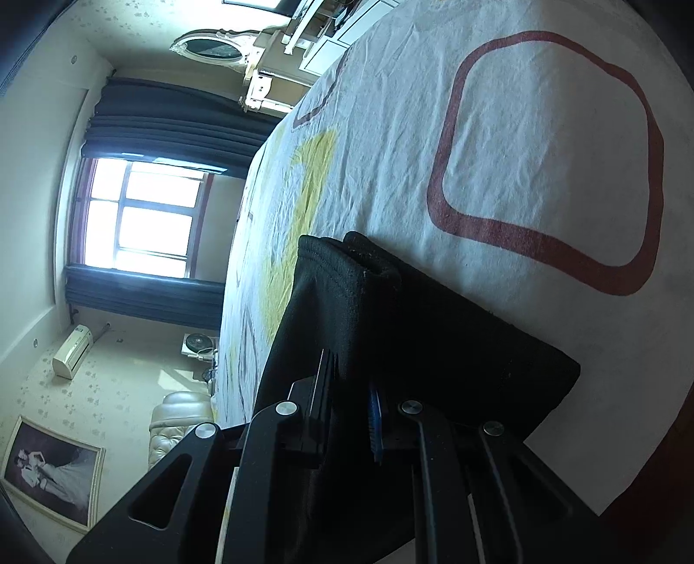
quick check: the bed sheet near <521, 130> or the spot at pixel <426, 226> closer to cam? Tell me briefly. Going with the bed sheet near <521, 130>.
Depth to the pants near <434, 330>, please. Measure in millimeters. Answer in a sentence. That's 90 millimetres.
Which of the two, the spot at pixel <192, 237> or the spot at pixel <270, 248>, is further from the camera? Answer in a sentence. The spot at pixel <192, 237> is the more distant one.
How far off is the spot at pixel <281, 76> from whoever took this picture (millimeters)? Tell me briefly. About 1392 millimetres.
What is the depth value of the spot at pixel <252, 119> (millimeters)? Answer in a sentence. Its depth is about 2267 millimetres.
Work out how far the spot at pixel <148, 368> is from the camera's viewpoint. Measure in millimeters. Tell me briefly. 2020 millimetres.
does the spot at pixel <298, 174> sit further than 200 millimetres away from the lens
(yes/no) yes
